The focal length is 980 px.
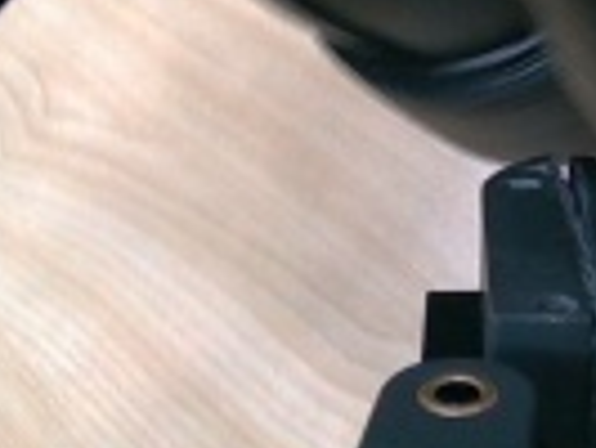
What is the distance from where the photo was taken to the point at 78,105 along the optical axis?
43.9 centimetres

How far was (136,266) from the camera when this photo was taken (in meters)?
0.37

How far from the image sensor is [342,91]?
35.6 cm

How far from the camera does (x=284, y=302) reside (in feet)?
1.07

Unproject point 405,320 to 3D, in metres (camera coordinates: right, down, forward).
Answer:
(0.033, 0.029, 0.295)

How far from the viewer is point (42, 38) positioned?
47.8cm

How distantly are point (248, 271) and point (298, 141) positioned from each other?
0.05m

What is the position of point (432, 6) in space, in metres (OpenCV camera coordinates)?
(0.019, -0.030, 0.133)

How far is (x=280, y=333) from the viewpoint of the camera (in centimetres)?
32.0

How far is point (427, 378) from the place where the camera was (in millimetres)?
76

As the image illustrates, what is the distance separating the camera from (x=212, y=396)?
0.32m

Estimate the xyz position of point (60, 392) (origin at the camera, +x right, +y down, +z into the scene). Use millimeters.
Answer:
(-79, 58, 361)

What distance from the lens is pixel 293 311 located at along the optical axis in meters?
0.32

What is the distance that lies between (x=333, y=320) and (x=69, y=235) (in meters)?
0.14
